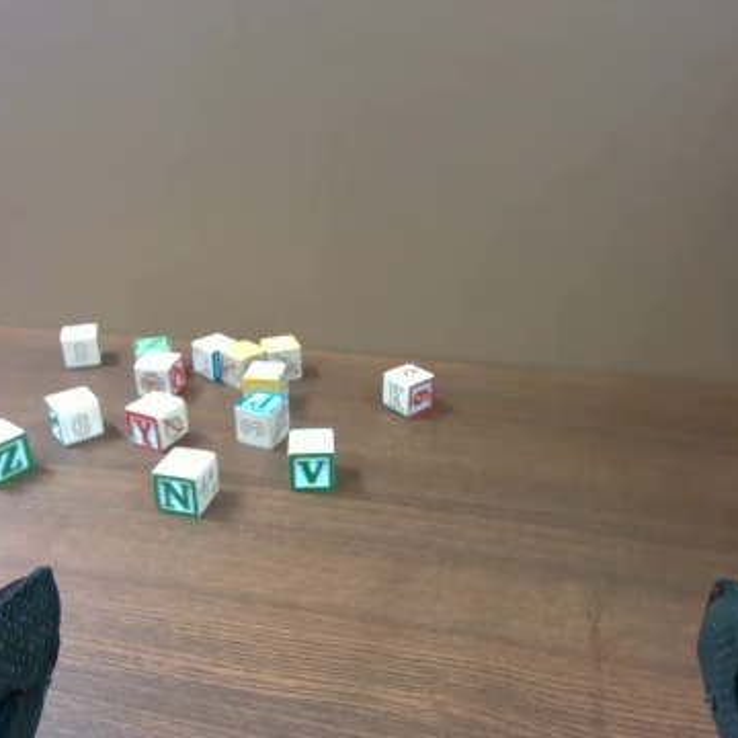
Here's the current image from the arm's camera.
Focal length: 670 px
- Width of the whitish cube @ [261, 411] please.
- 1.5 inches
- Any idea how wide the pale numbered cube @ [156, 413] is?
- 1.6 inches
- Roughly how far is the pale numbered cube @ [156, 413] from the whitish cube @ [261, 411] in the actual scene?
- 2.9 inches
